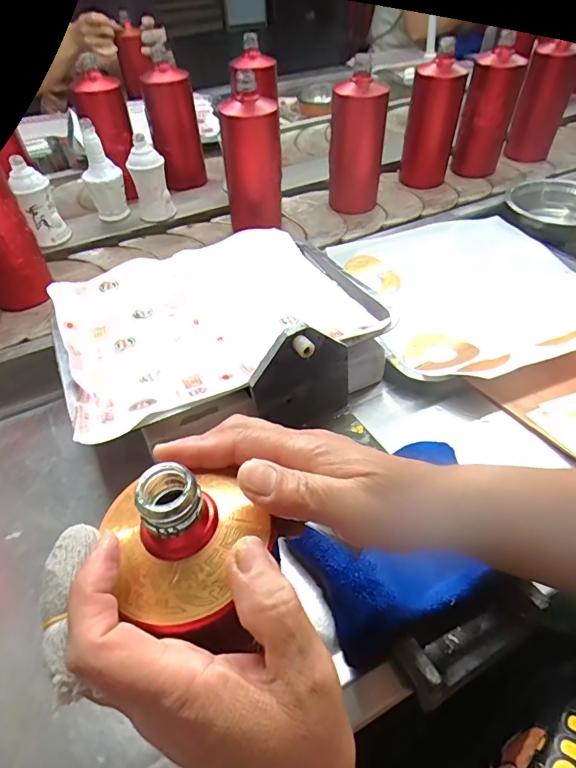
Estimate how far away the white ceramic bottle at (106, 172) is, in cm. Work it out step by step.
Edge pixels: (78, 121), (122, 220)
Physical span ≈ 17.1 cm
Apparent span = √((122 − 78)² + (220 − 121)²) = 108 px
Focal length ≈ 450 px
Distance from the camera = focal length × physical span / apparent span = 450 × 17.1 / 108 = 71.3 cm
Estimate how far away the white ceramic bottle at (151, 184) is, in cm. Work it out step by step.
Edge pixels: (137, 133), (161, 222)
Physical span ≈ 14.7 cm
Apparent span = √((161 − 137)² + (222 − 133)²) = 92 px
Distance from the camera = focal length × physical span / apparent span = 450 × 14.7 / 92 = 71.9 cm
